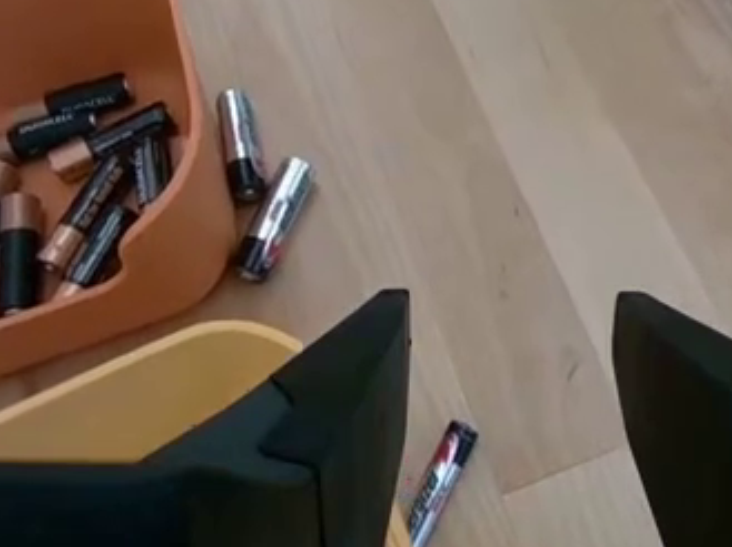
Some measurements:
**Question:** Could you tell me the side and height adjustment to line the gripper up with the yellow tray located at (101, 419)? Answer in meters. Return JSON. Use signs: + is right and down.
**Answer:** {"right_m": -0.098, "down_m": 0.061}

**Question:** how far in front of the tool tip is the yellow tray located at (101, 419), along the approach
Answer in meters. Return JSON.
**Answer:** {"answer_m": 0.051}

**Question:** From the fingertips, how far forward (along the gripper axis) is the battery located at (259, 250)? Answer in meters. Return JSON.
**Answer:** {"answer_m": 0.143}

**Question:** Which way must you shift to be aligned with the battery located at (259, 250): left or right? Return JSON.
**Answer:** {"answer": "left"}

